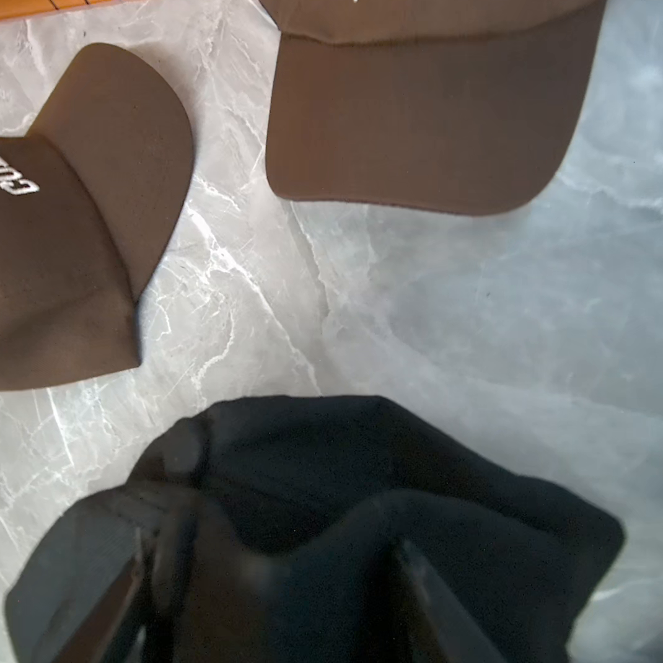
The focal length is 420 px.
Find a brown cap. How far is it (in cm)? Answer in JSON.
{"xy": [435, 61], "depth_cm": 19.0}
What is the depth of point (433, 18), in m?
0.186
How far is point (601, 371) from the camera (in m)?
0.169
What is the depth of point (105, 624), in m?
0.069
